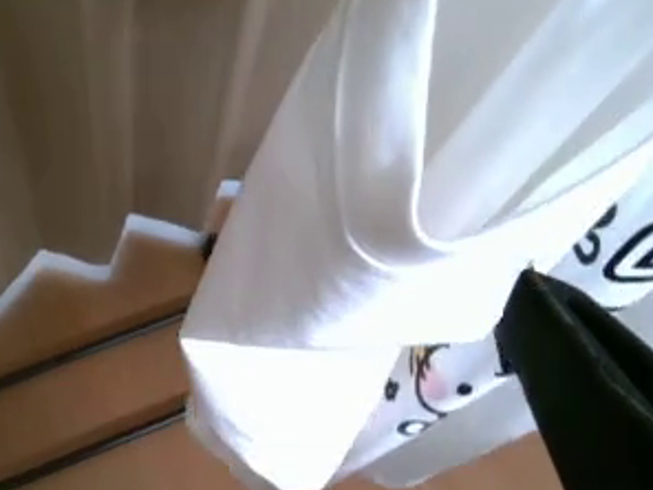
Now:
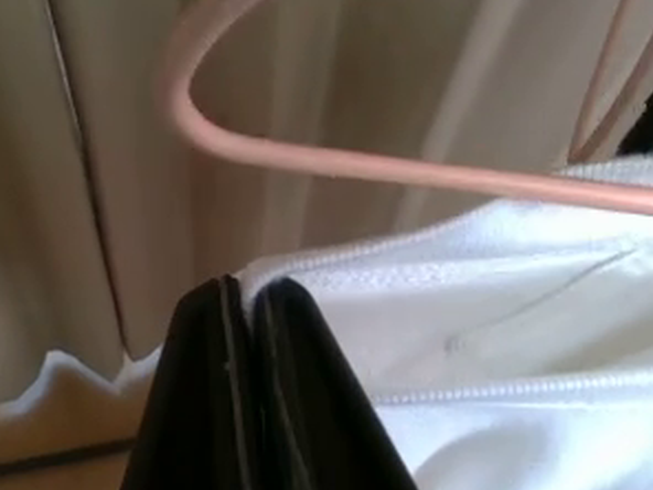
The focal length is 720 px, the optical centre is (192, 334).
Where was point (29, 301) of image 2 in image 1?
out of view
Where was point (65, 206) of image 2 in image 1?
out of view
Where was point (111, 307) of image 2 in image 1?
out of view
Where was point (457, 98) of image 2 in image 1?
out of view
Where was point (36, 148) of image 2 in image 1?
out of view
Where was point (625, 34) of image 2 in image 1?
out of view
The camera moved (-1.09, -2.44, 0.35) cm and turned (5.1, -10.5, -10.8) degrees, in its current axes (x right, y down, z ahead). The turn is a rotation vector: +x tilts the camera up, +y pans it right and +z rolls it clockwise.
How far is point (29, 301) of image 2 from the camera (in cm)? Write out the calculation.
Match in image 1: out of view, so can't triangulate
Depth ≈ 107.7 cm
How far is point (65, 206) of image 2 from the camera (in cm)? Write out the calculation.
Match in image 1: out of view, so can't triangulate
Depth ≈ 83.4 cm
